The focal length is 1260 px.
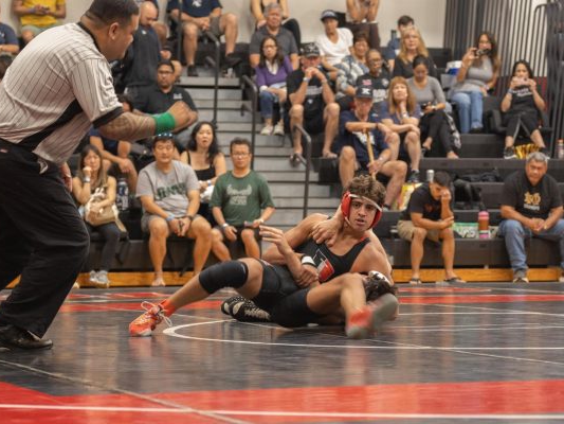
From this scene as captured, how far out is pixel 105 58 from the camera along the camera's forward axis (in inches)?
217

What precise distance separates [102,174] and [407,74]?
5.07m

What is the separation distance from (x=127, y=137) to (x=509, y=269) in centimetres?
901

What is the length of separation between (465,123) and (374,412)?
12.5 m

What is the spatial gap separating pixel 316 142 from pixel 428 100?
153cm

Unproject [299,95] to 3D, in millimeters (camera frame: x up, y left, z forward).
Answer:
(1362, -211, 14749)

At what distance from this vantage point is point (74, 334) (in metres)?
6.53

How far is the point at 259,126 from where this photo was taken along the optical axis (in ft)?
51.4

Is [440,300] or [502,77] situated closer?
[440,300]

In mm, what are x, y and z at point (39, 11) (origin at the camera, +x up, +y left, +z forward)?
(2510, 3033, 15728)

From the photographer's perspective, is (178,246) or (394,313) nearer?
(394,313)

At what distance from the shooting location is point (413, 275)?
13055 mm

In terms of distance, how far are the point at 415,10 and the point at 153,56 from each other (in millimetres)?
5757

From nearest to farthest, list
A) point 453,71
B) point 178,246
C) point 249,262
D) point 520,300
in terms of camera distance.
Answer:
point 249,262
point 520,300
point 178,246
point 453,71

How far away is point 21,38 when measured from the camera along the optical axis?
15.3m

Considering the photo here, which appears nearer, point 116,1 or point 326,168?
point 116,1

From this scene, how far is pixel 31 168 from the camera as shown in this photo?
550cm

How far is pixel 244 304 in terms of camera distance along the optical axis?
7.24 m

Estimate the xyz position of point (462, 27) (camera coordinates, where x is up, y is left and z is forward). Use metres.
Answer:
(2.71, -2.66, 18.41)

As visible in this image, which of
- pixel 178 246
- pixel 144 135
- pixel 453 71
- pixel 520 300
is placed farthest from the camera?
pixel 453 71

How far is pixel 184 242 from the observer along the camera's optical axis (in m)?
12.7

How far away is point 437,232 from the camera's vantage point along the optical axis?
519 inches

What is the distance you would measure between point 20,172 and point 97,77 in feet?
1.79
